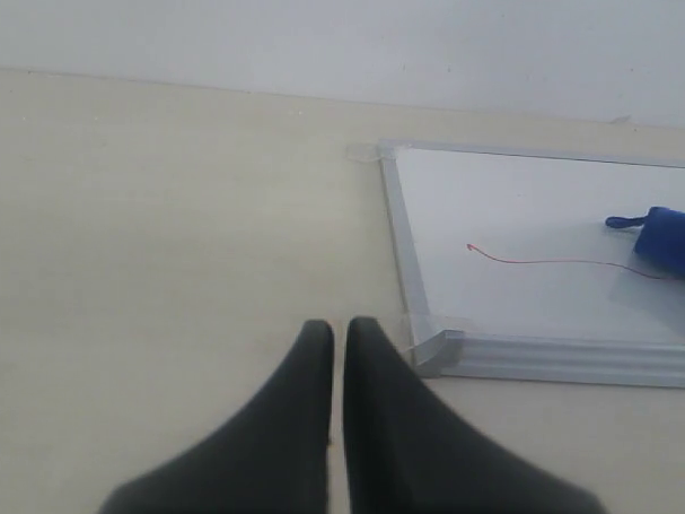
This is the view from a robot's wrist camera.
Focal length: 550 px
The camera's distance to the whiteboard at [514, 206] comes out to 49.7 centimetres.
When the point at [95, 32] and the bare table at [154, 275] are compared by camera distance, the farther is the point at [95, 32].
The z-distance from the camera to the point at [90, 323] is 35.3 centimetres.
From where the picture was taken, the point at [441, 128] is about 63.4 centimetres away.
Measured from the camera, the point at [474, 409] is 31.8 centimetres away.
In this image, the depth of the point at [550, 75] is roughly 66.2 centimetres.
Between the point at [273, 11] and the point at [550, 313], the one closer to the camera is the point at [550, 313].
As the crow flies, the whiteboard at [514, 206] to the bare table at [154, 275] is 31.0 centimetres.
